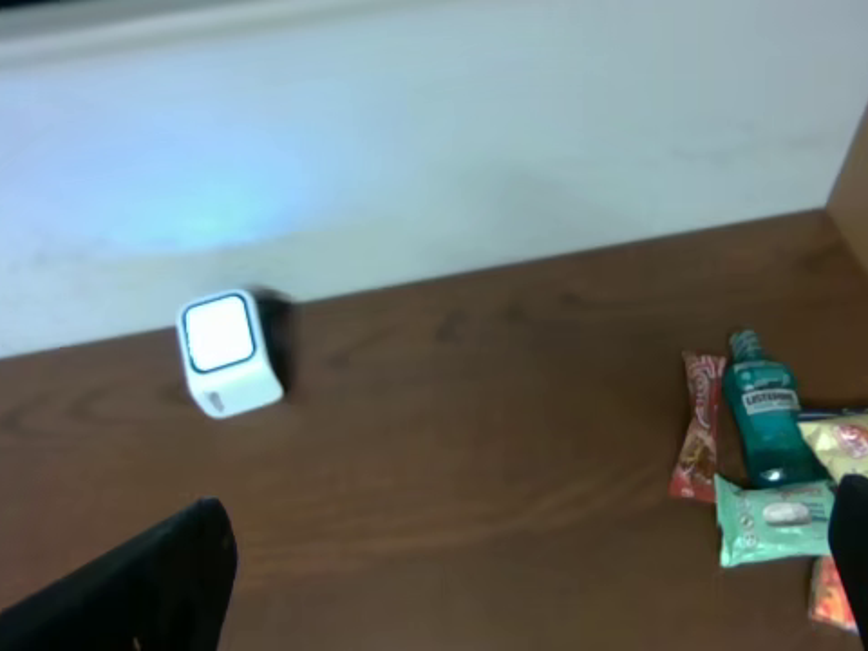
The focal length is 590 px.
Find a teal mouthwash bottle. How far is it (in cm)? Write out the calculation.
Position in the image: (762, 413)
Edge pixels: (741, 331), (789, 483)
Span in pixels = sqrt((789 - 741)^2 + (483 - 331)^2) = 159 px
Real span: about 17.6 cm
Depth = focal length * real span / span in pixels = 590 * 17.6 / 159 = 65.3 cm
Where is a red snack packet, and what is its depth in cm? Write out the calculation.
Position in the image: (695, 425)
Edge pixels: (691, 498), (704, 354)
Span in pixels = sqrt((704 - 691)^2 + (498 - 354)^2) = 145 px
Real span: about 16.3 cm
Depth = focal length * real span / span in pixels = 590 * 16.3 / 145 = 66.3 cm
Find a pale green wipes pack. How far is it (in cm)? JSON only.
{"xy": [771, 519], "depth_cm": 54.5}
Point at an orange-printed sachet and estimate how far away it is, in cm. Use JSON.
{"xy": [867, 452], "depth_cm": 54.6}
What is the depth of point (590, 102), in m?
0.62
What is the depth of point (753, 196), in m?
0.78
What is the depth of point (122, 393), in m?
0.73
